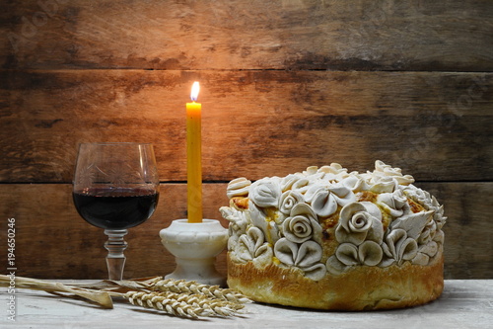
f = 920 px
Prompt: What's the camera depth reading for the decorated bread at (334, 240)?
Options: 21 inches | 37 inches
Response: 37 inches

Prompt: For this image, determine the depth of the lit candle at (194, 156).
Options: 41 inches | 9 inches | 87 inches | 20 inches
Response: 41 inches

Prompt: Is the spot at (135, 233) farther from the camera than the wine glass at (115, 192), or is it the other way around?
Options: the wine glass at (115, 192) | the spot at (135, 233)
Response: the spot at (135, 233)

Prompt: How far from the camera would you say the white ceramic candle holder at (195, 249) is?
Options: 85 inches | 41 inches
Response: 41 inches

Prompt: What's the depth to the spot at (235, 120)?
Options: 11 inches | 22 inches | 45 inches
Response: 45 inches

